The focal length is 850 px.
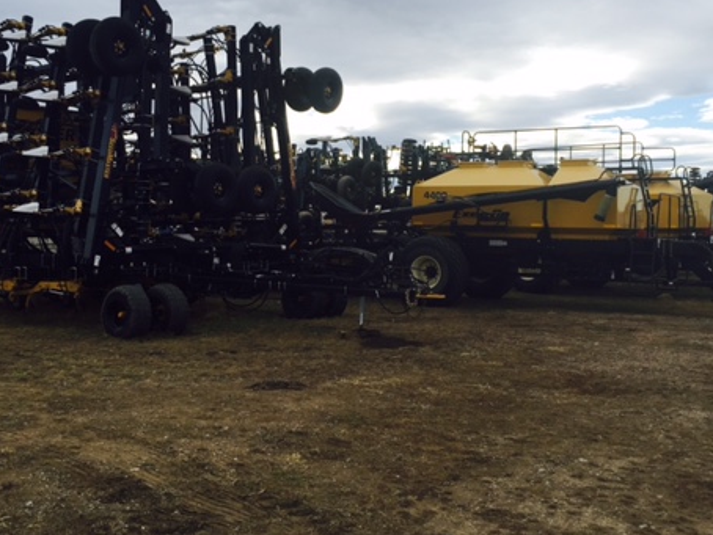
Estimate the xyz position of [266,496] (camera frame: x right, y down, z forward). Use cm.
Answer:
(-51, 128, 481)

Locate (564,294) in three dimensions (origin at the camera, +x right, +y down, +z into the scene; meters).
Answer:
(4.39, 0.56, 18.21)

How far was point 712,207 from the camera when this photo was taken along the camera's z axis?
1585 cm

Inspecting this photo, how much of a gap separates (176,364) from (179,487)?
152 inches

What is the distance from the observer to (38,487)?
4.87 metres

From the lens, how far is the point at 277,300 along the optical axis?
1467cm

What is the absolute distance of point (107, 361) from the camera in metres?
8.81

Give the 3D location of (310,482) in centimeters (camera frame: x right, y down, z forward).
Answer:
(-27, 126, 504)

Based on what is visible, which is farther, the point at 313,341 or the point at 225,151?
the point at 225,151

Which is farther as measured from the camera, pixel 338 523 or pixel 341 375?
pixel 341 375

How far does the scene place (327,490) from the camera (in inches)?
194

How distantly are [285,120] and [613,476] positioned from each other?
28.0ft

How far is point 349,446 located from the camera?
19.0ft

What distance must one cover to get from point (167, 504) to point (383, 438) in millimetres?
1813

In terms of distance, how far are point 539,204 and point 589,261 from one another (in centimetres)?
132

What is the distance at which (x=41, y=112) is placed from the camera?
1333cm

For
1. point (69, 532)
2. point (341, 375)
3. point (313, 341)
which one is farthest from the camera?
point (313, 341)

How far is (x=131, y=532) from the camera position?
4.29 meters

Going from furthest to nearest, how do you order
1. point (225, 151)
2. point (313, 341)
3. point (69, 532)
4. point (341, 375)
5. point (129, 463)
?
point (225, 151), point (313, 341), point (341, 375), point (129, 463), point (69, 532)

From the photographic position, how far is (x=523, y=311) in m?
14.5

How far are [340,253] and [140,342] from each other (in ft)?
9.52

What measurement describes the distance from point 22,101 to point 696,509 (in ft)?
33.2

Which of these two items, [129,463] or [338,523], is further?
[129,463]
